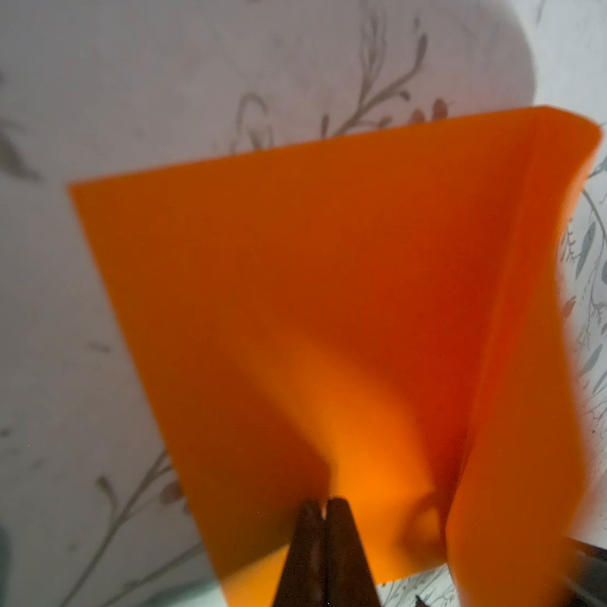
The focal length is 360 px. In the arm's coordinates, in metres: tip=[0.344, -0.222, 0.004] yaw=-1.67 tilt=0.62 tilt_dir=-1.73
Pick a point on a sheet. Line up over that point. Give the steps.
Sheet: pixel (316, 298)
Spot straight below the gripper: (315, 509)
Gap right in the image: about 0.000 m
Gap up in the image: about 0.060 m
Image right, in the arm's axes = (cos(yaw), sin(yaw)) = (cos(-1.67), sin(-1.67)) = (-0.099, -0.995)
Image up, in the arm's axes = (-sin(yaw), cos(yaw)) = (0.995, -0.099)
Move = gap right * image right + gap up * image up = 0.000 * (-0.099, -0.995) + 0.060 * (0.995, -0.099) = (0.060, -0.006) m
New position = tip + move = (0.344, -0.222) + (0.060, -0.006) = (0.404, -0.228) m
Distance to move = sqrt(0.060^2 + (-0.006)^2) = 0.060 m
Lined up already (within 0.02 m)? 0.060 >= 0.02, so no
